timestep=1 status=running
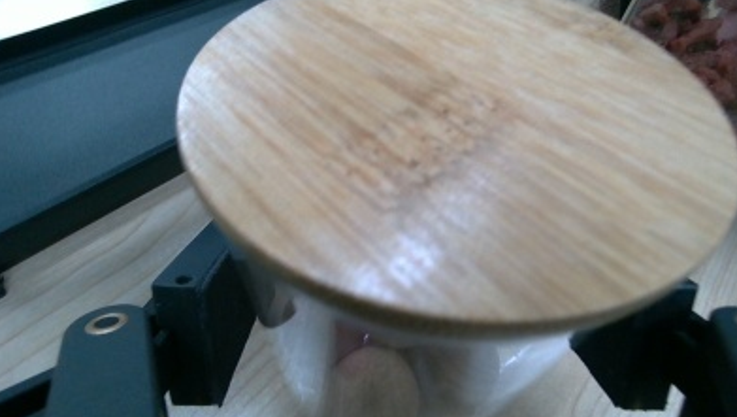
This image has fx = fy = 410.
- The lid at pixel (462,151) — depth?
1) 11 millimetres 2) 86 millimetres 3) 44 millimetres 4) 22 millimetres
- 3
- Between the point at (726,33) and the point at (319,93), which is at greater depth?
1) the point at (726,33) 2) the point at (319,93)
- 1
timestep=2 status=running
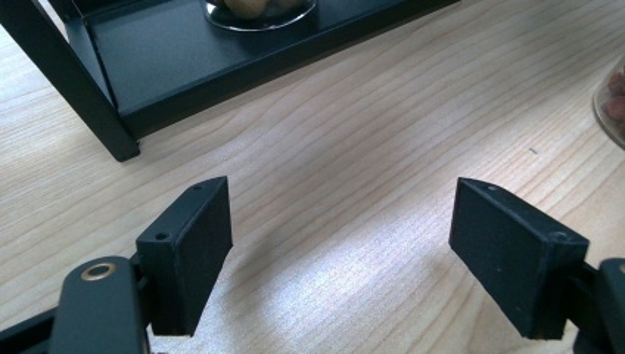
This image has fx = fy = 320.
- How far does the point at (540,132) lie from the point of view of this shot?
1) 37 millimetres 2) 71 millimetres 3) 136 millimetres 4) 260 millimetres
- 3
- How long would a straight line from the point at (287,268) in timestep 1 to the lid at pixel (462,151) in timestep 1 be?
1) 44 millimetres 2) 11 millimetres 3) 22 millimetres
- 3
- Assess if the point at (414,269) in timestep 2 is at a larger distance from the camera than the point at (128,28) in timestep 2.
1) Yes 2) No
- 2
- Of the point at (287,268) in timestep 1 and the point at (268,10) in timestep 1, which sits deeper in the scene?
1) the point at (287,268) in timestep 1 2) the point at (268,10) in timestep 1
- 2
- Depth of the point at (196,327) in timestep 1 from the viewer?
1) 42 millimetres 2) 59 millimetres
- 2
